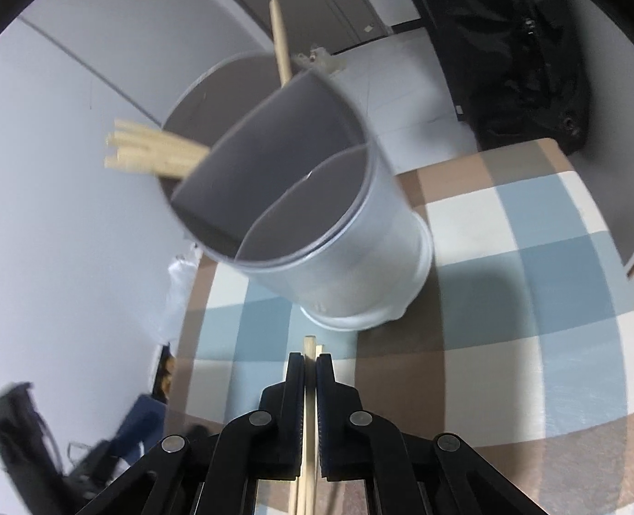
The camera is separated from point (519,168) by 18.7 cm.
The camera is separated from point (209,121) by 15.3 cm.
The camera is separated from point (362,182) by 12.3 cm.
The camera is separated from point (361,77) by 137.9 cm.
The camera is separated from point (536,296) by 13.9 cm.
